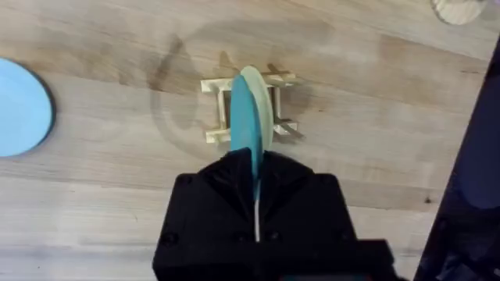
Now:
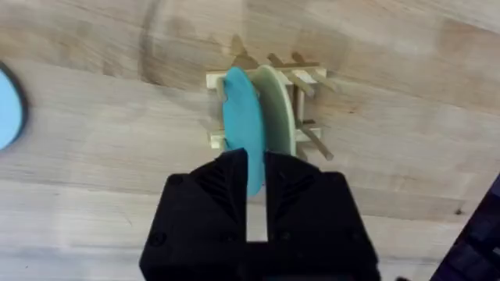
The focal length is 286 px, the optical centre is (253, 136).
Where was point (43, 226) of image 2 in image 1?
[58, 224]
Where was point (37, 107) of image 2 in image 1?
[64, 112]
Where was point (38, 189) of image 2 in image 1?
[57, 187]
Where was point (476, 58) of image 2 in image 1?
[413, 63]
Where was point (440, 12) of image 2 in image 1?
[377, 29]
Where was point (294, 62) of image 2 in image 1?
[270, 70]
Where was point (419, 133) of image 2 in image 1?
[379, 128]
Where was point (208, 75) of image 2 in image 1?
[202, 82]
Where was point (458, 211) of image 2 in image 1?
[428, 200]
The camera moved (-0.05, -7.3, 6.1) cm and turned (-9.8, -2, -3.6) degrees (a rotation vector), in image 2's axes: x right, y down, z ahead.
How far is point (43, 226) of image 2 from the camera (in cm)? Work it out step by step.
In image 1: (58, 224)
Lens distortion: small
With the camera's turn undone = (58, 224) rotated by (9.8, 2, 3.6) degrees = (75, 160)
Disparity in y = 160 - 226 = -66 px
Pixels from centre = 160 - 136 = 24 px
Depth = (focal length · move down - pixels from centre · move ahead) / disparity = (286 · (-7.3) - 24 · 6.1) / (-66) = (-2087.8 - 146.4) / (-66) = -2234.2 / (-66) = 33.9 cm
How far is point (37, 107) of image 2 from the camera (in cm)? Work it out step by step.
In image 1: (64, 112)
Lens distortion: small
With the camera's turn undone = (64, 112) rotated by (9.8, 2, 3.6) degrees = (76, 51)
Disparity in y = 51 - 107 = -56 px
Pixels from centre = 51 - 136 = -85 px
Depth = (focal length · move down - pixels from centre · move ahead) / disparity = (286 · (-7.3) - (-85) · 6.1) / (-56) = (-2087.8 - (-518.5)) / (-56) = -1569.3 / (-56) = 28.0 cm
